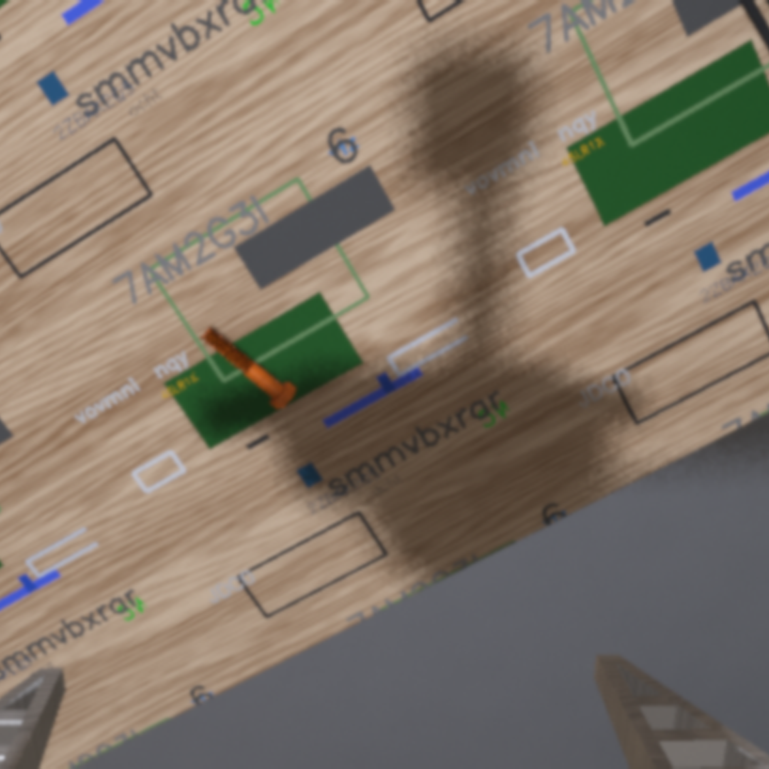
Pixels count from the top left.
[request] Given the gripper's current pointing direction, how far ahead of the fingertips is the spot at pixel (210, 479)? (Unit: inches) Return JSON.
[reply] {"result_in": 11.9}
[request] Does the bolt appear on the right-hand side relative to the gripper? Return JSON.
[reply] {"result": false}
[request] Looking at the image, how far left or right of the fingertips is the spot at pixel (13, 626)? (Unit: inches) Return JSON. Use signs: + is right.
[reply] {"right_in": -6.6}
